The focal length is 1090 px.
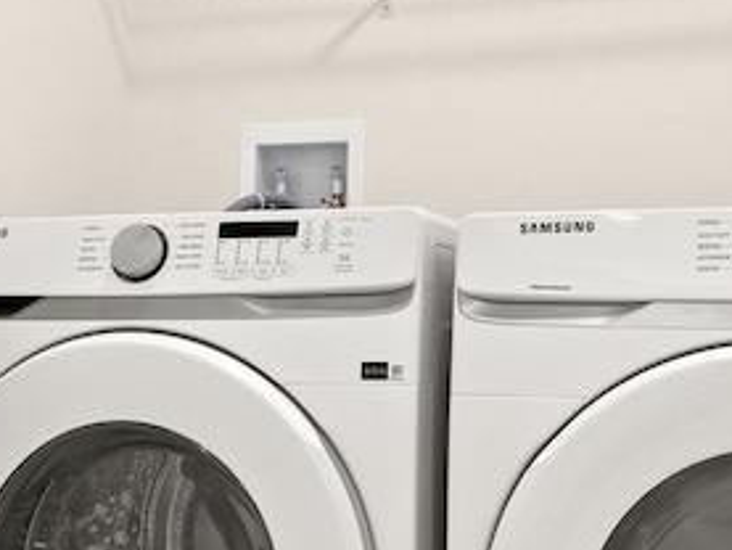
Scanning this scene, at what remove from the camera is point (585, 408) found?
1.07 metres

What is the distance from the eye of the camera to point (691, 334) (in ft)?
3.45

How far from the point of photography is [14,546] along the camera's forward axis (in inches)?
48.4

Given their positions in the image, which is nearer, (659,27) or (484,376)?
(484,376)

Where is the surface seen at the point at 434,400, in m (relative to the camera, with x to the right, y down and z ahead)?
(0.08, 0.14, 1.19)

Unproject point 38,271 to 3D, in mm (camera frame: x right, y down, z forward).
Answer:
(-368, -3, 1239)

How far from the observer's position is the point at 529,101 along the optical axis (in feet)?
6.41

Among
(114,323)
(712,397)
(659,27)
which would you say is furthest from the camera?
(659,27)

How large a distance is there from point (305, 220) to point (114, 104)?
1095 mm

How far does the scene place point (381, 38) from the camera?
2.05m

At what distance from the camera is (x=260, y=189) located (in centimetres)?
155

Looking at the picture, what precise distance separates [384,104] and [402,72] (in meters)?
0.07

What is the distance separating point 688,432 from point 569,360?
0.45 ft

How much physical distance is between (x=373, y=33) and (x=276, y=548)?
1.21 metres

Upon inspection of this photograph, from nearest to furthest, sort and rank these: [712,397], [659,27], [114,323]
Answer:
[712,397] < [114,323] < [659,27]

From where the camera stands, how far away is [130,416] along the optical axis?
115 centimetres

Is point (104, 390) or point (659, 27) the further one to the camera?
point (659, 27)

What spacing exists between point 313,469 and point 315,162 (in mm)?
582

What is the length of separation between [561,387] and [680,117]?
3.10 ft

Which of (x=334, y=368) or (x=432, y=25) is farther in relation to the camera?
(x=432, y=25)

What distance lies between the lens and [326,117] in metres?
2.07

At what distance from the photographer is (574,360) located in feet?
3.55

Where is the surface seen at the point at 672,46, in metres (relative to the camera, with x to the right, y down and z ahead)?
(0.53, -0.39, 1.89)
